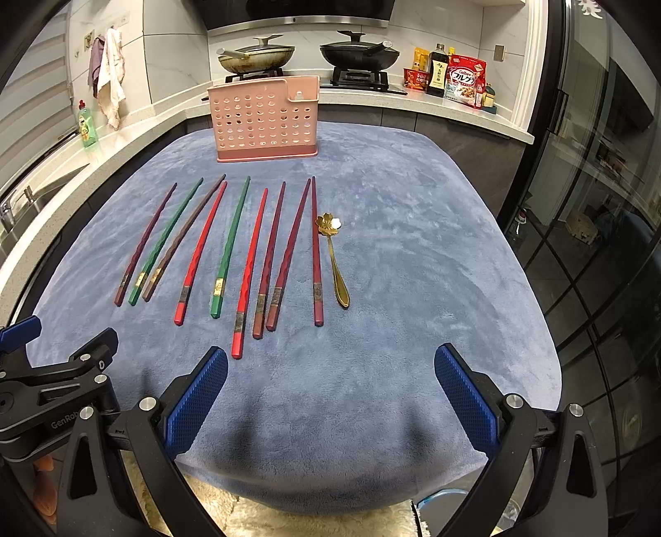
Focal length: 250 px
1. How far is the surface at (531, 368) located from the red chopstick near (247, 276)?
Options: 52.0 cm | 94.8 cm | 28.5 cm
28.5 cm
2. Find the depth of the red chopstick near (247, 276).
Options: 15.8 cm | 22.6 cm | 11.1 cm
22.6 cm
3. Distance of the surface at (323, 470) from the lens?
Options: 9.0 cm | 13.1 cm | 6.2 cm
13.1 cm
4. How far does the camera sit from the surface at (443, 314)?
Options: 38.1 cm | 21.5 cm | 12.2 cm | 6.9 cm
21.5 cm
